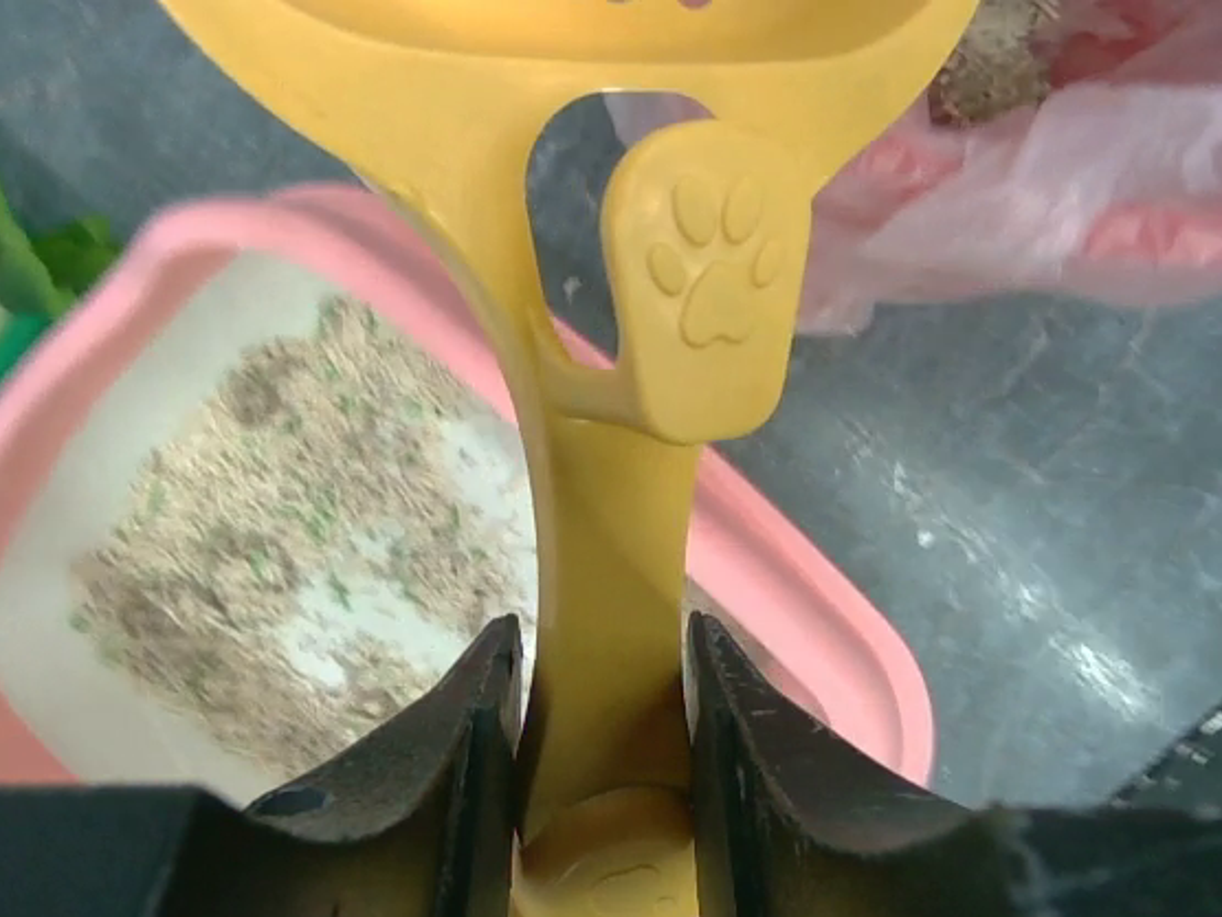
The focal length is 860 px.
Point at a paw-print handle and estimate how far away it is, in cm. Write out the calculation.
Location: (706, 210)
Edge pixels: (650, 431), (733, 126)
Size in the image = sqrt((733 - 650)^2 + (431 - 126)^2) = 316 px
Physical size: about 3.2 cm
Depth = focal length * physical size / size in the image = 860 * 3.2 / 316 = 8.7 cm
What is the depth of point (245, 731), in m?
0.421
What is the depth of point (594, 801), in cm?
12.7
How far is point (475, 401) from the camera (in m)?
0.408
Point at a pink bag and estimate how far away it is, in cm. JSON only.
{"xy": [1157, 181], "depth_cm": 17.8}
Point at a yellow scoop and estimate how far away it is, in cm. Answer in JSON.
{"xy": [434, 93], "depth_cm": 8.7}
